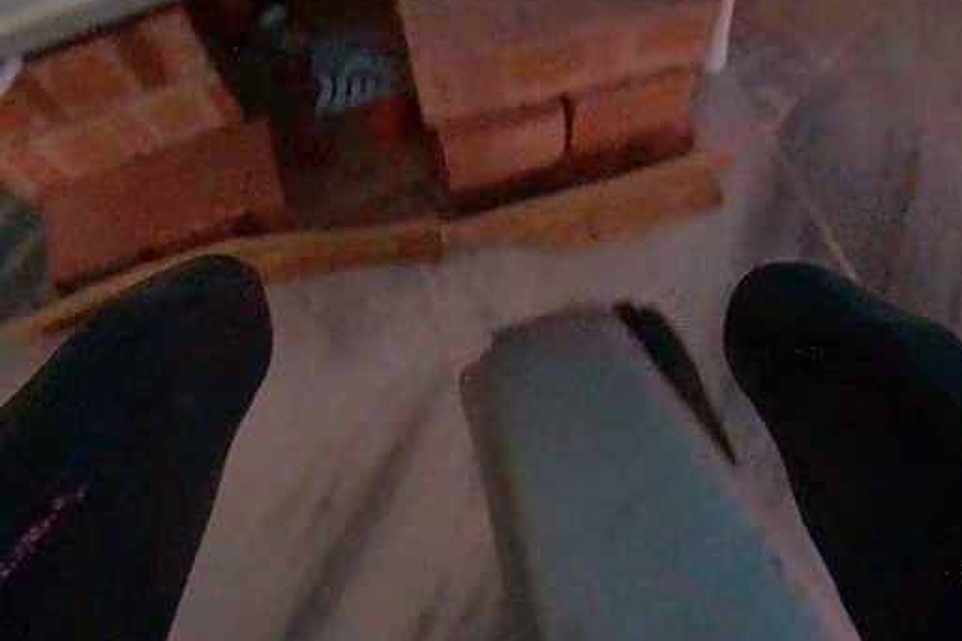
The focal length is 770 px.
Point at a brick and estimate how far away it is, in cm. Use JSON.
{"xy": [207, 190], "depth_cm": 61.3}
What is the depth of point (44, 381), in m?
0.068
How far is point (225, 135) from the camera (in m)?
0.630
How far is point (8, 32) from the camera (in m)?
0.490
